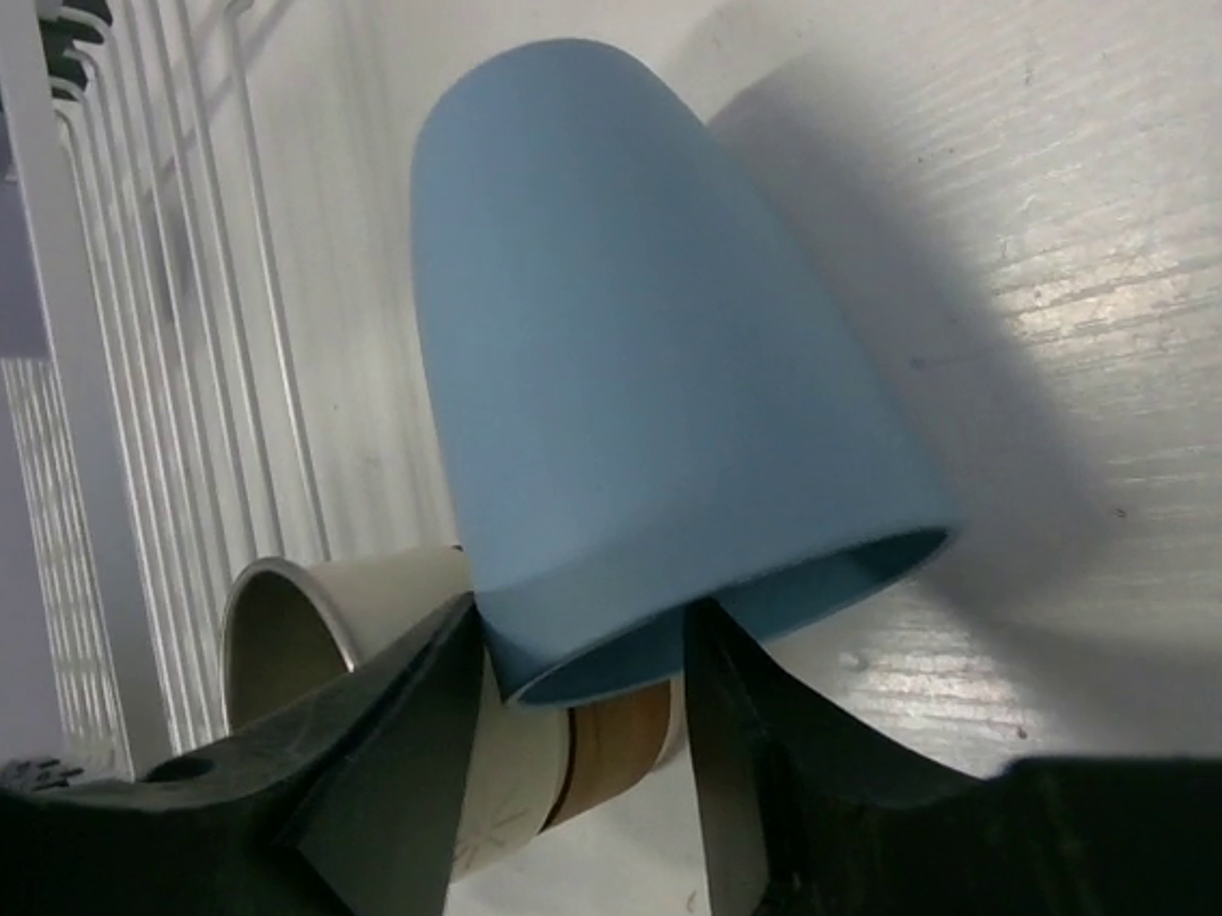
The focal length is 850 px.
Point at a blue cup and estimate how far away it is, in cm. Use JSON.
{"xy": [669, 425], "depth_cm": 11.5}
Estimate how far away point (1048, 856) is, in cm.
3.1
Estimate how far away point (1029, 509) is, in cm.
14.0
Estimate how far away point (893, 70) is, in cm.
14.7
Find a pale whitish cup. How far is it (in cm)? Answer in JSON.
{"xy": [300, 626], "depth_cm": 19.7}
